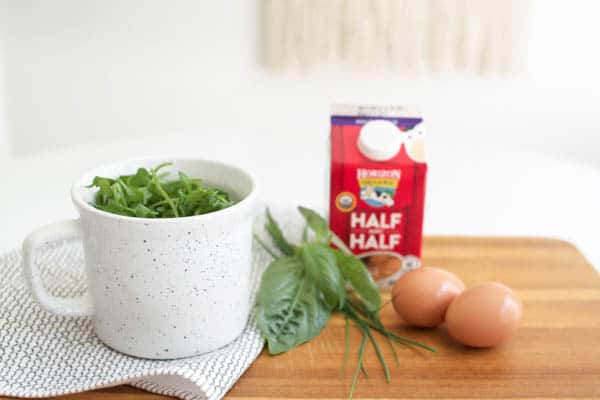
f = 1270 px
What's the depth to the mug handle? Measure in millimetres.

766 millimetres

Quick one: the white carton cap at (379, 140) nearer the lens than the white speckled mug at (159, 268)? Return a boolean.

false

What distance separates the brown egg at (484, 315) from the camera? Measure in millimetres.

777 millimetres

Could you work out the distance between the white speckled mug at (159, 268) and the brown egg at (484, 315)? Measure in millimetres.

201 millimetres

